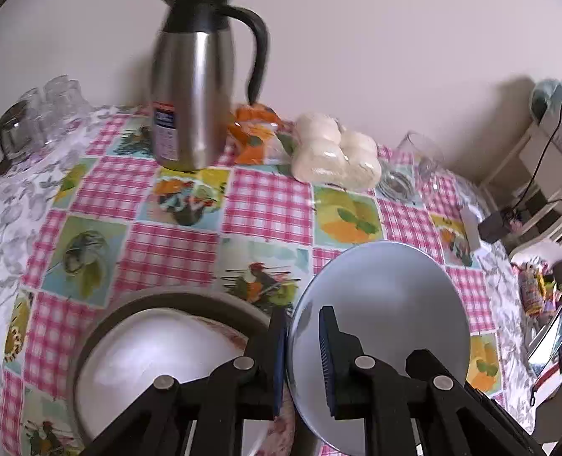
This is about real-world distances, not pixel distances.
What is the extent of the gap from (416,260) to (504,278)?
0.506 m

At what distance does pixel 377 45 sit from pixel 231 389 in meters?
0.543

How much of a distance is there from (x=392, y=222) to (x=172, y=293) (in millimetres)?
347

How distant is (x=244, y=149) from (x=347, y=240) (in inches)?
8.01

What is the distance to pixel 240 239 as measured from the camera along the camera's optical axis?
32.5 cm

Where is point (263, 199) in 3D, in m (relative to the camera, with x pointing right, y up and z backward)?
(-0.025, 0.041, -0.368)

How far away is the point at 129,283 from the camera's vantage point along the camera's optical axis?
26.2cm

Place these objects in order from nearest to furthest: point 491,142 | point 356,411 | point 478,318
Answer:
1. point 356,411
2. point 478,318
3. point 491,142

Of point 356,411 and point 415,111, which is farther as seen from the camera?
point 415,111

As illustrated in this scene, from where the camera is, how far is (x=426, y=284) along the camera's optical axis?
138 millimetres

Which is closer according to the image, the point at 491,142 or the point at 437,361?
the point at 437,361

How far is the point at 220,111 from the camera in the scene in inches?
13.03

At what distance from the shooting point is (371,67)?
1.360 ft

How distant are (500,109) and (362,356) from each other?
720mm

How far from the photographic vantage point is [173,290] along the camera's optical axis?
0.212 m

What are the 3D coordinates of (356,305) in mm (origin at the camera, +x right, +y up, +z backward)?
(45, -46, -144)

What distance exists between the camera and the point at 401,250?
0.435 ft

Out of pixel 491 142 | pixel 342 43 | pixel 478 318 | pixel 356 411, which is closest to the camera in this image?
pixel 356 411

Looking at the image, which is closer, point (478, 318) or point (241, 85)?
point (478, 318)

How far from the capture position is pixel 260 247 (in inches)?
12.82

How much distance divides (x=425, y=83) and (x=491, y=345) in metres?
0.538

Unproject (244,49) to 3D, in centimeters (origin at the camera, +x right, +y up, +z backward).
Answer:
(-7.4, 33.8, -39.7)

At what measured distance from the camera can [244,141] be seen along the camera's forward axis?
1.266ft
